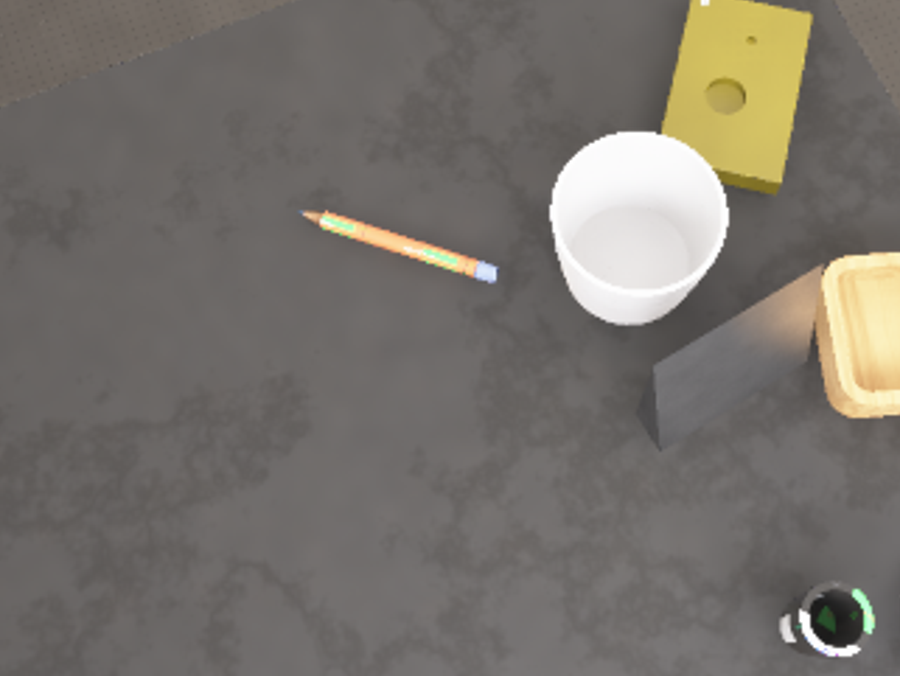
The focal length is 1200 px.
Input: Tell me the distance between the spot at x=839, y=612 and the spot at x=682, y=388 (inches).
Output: 6.1 inches
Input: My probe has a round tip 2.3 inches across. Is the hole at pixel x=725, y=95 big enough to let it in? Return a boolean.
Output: False
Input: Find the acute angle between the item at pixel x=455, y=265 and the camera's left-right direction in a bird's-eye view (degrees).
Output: 20 degrees
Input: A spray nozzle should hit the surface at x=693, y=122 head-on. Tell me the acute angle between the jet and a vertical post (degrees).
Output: 1 degree
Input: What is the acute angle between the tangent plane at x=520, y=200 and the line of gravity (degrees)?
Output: 90 degrees
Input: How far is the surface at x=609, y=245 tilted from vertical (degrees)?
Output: 90 degrees
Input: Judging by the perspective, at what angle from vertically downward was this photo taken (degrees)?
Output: 17 degrees
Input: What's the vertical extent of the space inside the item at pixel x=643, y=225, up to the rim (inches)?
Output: 3.3 inches
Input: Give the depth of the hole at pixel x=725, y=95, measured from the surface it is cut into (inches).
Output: 0.3 inches
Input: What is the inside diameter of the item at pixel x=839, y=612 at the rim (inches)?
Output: 1.2 inches
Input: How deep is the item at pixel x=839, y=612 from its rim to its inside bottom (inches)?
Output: 2.3 inches
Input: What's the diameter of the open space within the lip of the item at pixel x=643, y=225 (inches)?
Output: 3.7 inches
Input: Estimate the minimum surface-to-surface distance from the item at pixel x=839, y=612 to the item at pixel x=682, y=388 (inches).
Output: 4.4 inches
